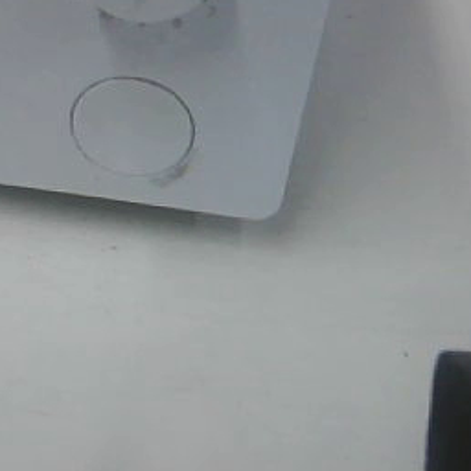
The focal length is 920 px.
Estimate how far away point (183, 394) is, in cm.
24.8
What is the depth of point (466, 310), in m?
0.28
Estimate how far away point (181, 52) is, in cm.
24.5
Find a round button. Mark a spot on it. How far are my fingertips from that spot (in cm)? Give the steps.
Where the fingertips would meet: pixel (176, 413), depth ≈ 12.0 cm
Round button: pixel (131, 126), depth ≈ 26.2 cm
Forward = object depth − fingertip depth = 26.2 − 12.0 = 14.2 cm
Right of the fingertips ≈ -1.3 cm
Down from the fingertips ≈ -4.5 cm
Distance = √(forward² + right² + down²) = √(14.2² + (-1.3)² + (-4.5)²) = 15.0 cm
